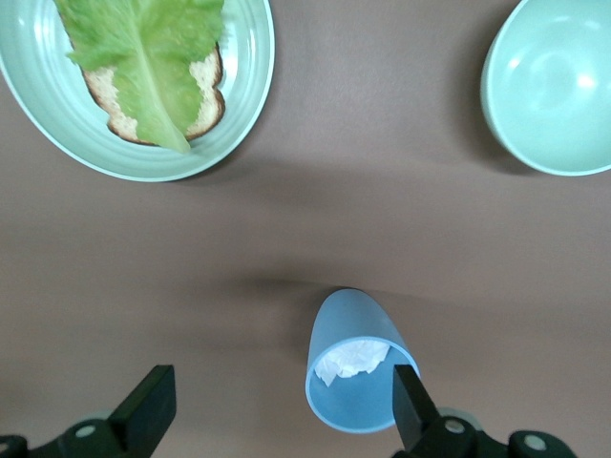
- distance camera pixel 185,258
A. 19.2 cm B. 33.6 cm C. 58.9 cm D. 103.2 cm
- B
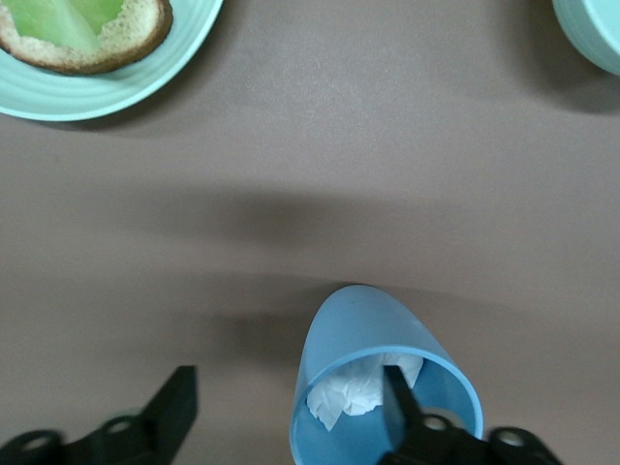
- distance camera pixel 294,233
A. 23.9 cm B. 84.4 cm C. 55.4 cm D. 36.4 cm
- A
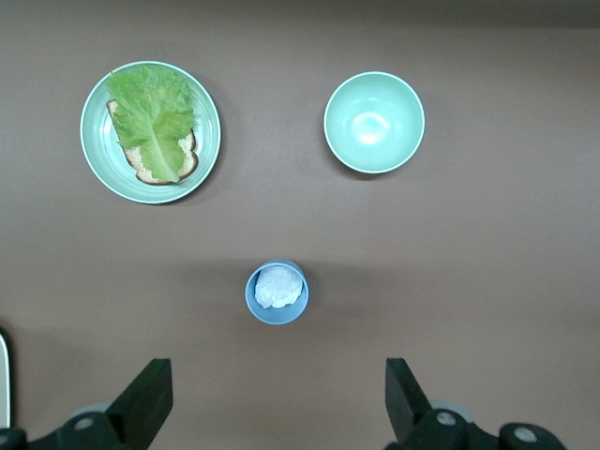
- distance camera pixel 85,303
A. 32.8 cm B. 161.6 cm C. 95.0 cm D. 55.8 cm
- D
